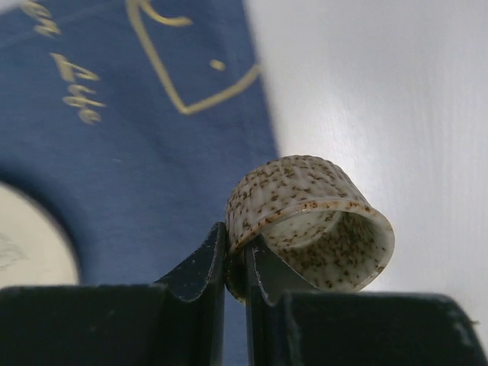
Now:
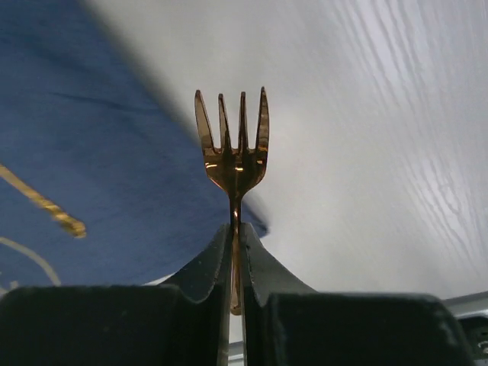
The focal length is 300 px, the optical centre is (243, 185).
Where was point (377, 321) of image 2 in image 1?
on the gripper
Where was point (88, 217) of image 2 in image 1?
hidden
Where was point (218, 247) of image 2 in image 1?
on the gripper
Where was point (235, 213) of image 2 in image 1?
moved
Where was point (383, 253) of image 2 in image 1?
out of view
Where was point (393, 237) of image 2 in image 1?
out of view
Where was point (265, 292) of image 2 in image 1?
on the gripper
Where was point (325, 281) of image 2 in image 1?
out of view
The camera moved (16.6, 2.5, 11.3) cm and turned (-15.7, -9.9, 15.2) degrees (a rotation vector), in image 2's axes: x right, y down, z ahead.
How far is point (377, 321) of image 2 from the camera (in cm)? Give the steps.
In image 1: it moves with the camera, so can't triangulate
Depth ≈ 3.1 cm
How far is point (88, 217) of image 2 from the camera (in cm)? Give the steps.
In image 1: hidden, so can't triangulate
Depth ≈ 24.9 cm
